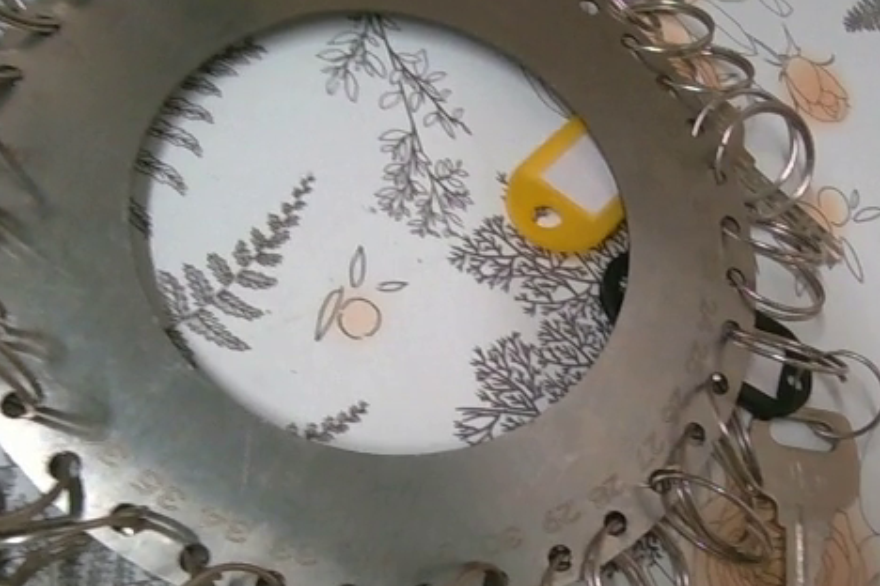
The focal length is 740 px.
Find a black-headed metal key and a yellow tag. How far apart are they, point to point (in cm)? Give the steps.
Black-headed metal key: pixel (805, 513), depth ≈ 14.3 cm
Yellow tag: pixel (559, 194), depth ≈ 14.3 cm
Offset across the image ≈ 7.9 cm
Depth offset = 14.3 - 14.3 = 0.0 cm
Total distance = sqrt(offset across the image^2 + depth offset^2) = sqrt(7.9^2 + 0.0^2) = 7.9 cm
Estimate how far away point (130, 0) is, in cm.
12.8
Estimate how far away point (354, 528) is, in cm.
11.5
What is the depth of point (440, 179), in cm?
13.9
